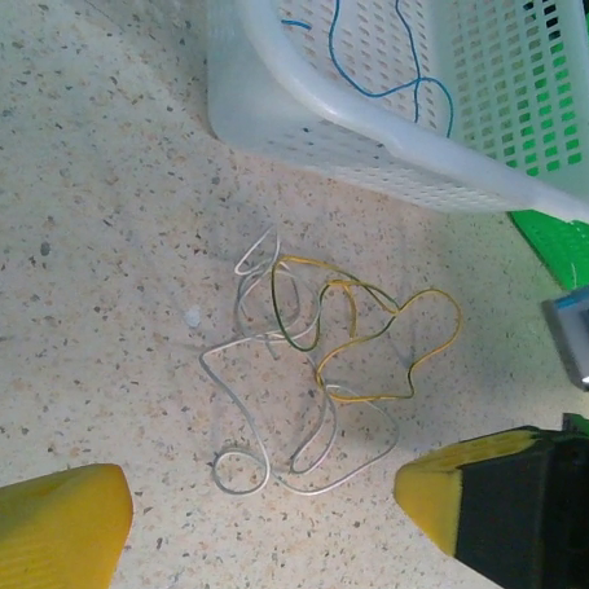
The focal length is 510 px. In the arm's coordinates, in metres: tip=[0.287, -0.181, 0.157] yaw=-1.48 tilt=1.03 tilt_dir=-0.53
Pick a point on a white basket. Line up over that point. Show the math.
White basket: pixel (513, 61)
Going straight down, the gripper lands at: (118, 475)
Error right in the picture: about 0.205 m
Error up in the picture: about 0.284 m
Picture right, in the arm's axes = (cos(yaw), sin(yaw)) = (cos(-1.48), sin(-1.48)) = (0.091, -0.996)
Picture up, in the arm's axes = (-sin(yaw), cos(yaw)) = (0.996, 0.091)
Move = error right * picture right + error up * picture up = 0.205 * (0.091, -0.996) + 0.284 * (0.996, 0.091) = (0.302, -0.178) m
New position = tip + move = (0.287, -0.181) + (0.302, -0.178) = (0.589, -0.359) m
Length of the move = sqrt(0.302^2 + (-0.178)^2) = 0.351 m
Lined up before the move (within 0.02 m)? 0.351 >= 0.02, so no
